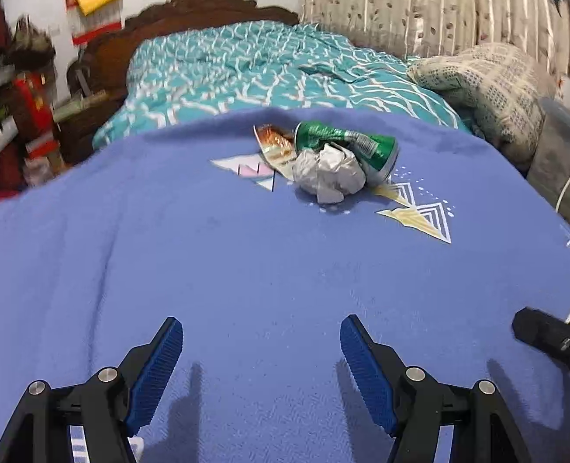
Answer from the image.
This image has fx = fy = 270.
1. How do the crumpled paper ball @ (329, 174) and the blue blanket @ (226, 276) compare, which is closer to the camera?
It looks like the blue blanket is nearer.
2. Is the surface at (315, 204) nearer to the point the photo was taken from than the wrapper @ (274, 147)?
Yes.
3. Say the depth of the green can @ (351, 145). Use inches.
Roughly 9.1 in.
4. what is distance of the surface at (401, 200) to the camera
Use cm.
Somewhere near 26.6 cm.
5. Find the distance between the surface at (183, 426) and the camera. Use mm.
It's about 102 mm away.
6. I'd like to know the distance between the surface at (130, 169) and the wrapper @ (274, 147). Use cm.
19.2 cm
